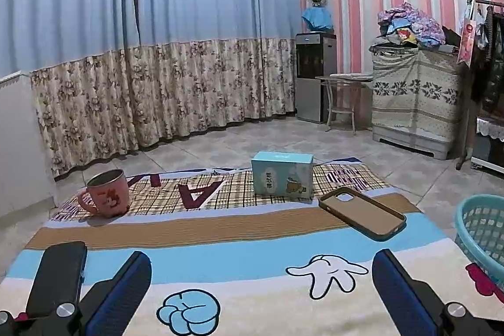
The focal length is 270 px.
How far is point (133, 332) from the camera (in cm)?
23.4
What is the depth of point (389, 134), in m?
2.183
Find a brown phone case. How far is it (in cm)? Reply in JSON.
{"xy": [363, 213], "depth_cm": 42.6}
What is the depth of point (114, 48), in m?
1.872
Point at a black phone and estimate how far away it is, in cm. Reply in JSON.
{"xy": [58, 278], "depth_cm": 27.6}
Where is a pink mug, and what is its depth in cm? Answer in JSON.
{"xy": [104, 192], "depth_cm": 42.3}
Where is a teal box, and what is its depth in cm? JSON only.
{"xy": [282, 175], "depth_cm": 48.9}
